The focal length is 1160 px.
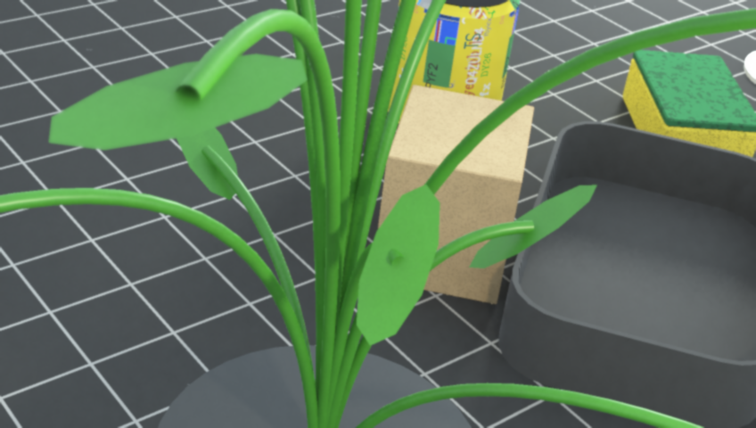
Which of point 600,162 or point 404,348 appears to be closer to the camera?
point 404,348

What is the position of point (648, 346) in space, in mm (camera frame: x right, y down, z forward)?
(134, 66, 576)

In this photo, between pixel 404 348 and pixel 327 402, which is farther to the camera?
pixel 404 348

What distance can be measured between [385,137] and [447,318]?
30.3 cm

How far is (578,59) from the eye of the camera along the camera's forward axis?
0.265 metres

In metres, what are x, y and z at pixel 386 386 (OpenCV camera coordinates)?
(0.003, 0.065, 0.441)

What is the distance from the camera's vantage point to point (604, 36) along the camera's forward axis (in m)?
0.973

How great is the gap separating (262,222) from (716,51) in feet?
2.217

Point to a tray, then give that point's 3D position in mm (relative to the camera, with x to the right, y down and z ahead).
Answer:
(643, 277), at (157, 38, 690)

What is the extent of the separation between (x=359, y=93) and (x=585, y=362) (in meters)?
0.307

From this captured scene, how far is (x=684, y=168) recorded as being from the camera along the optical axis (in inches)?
29.76

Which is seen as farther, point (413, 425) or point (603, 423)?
point (603, 423)

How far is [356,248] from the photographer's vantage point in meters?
0.355

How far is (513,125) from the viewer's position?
660 millimetres

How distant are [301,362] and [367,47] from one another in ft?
0.358

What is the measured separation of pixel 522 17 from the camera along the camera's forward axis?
0.987 m

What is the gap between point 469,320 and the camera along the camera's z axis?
64.5 centimetres

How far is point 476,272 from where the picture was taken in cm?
64.9
